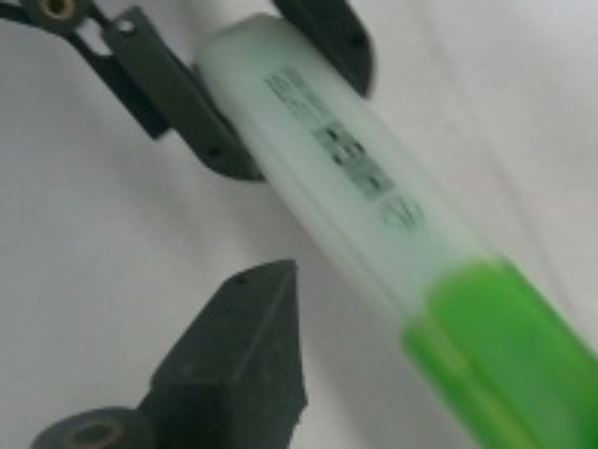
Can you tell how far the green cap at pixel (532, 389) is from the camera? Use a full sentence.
The green cap at pixel (532, 389) has a depth from the camera of 9.7 centimeters.
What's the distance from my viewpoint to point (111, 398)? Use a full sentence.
The estimated depth of point (111, 398) from the camera is 17.0 centimeters.
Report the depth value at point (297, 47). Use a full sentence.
The depth of point (297, 47) is 14.1 centimeters.
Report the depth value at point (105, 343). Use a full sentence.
Point (105, 343) has a depth from the camera of 17.6 centimeters.
